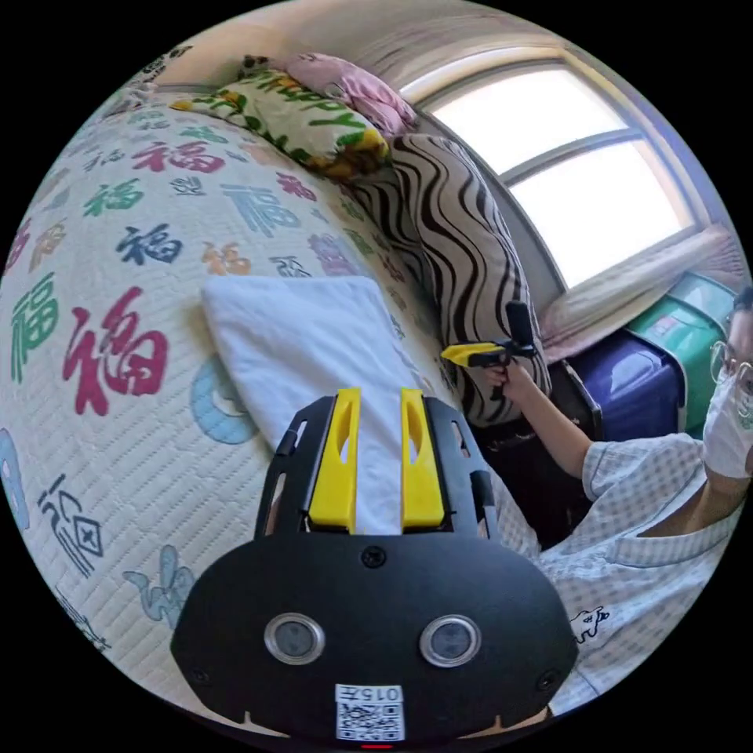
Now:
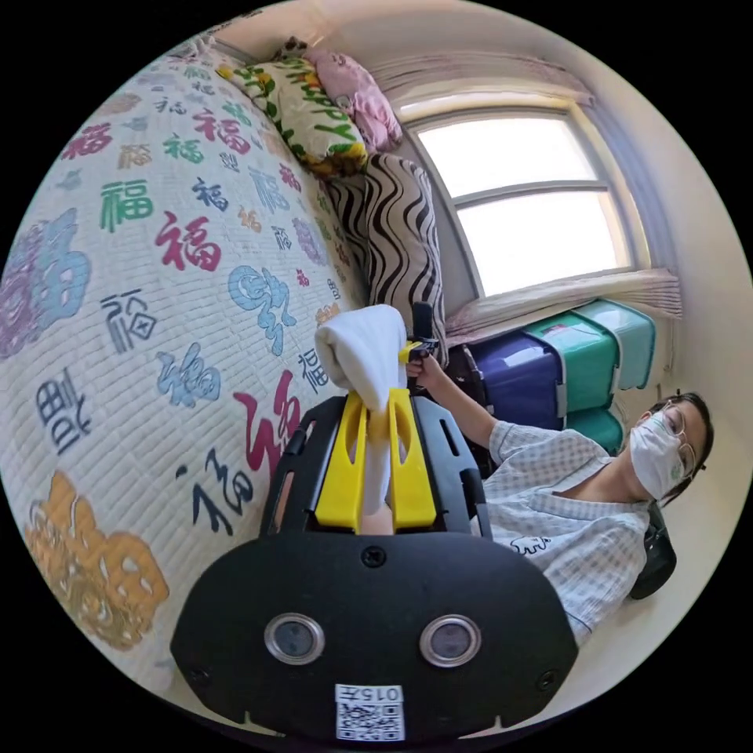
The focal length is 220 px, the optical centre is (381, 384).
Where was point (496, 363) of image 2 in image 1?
[606, 382]
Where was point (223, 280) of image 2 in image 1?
[179, 402]
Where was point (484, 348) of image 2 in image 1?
[588, 361]
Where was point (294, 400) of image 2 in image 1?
hidden
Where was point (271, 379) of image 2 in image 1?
hidden
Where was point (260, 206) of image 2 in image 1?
[245, 233]
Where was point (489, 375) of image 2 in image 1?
[603, 402]
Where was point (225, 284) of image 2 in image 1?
[186, 408]
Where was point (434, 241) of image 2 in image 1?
[505, 229]
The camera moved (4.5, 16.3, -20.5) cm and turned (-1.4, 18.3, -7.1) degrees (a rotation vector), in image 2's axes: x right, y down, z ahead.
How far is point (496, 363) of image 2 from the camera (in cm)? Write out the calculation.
Match in image 1: (606, 382)
Lens distortion: too large to triangulate
Estimated depth ≈ 94.5 cm
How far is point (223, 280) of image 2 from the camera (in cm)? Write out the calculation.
Match in image 1: (179, 402)
Lens distortion: too large to triangulate
Estimated depth ≈ 28.7 cm
